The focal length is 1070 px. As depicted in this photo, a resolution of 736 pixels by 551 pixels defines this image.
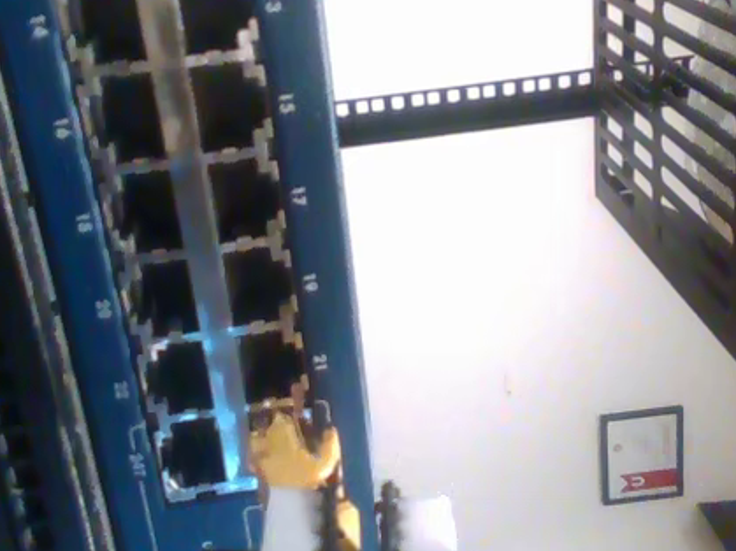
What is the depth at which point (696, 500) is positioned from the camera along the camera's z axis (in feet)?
17.220

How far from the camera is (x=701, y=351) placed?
475.1 centimetres

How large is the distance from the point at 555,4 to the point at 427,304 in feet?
5.884

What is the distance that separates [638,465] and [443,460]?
38.14 inches

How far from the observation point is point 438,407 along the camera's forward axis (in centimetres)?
481.6

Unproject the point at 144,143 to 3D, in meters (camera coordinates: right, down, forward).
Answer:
(-0.032, -0.019, 0.156)

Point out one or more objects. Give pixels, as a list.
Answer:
- cable (292,450)

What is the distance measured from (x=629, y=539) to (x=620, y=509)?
0.638 feet

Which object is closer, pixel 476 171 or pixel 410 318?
pixel 476 171

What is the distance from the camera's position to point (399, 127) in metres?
0.992

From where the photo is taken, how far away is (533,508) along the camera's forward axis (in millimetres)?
5145

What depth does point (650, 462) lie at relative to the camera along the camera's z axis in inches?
202.75

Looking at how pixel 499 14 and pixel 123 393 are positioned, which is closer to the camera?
pixel 123 393

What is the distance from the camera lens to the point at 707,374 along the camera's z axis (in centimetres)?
483.2

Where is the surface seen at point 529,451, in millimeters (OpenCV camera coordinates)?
(749, 818, 4952)

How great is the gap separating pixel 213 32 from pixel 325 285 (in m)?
0.042

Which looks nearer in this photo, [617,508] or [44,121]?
[44,121]

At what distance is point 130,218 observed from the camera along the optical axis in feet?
0.530
